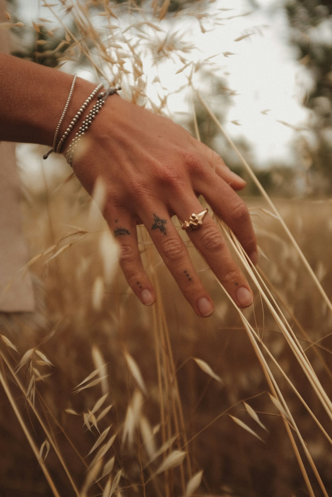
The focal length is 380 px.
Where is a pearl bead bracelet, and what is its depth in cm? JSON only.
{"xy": [88, 121], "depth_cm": 26.8}
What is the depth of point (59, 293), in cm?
39.2
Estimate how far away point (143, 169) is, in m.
0.26
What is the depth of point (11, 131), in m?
0.29
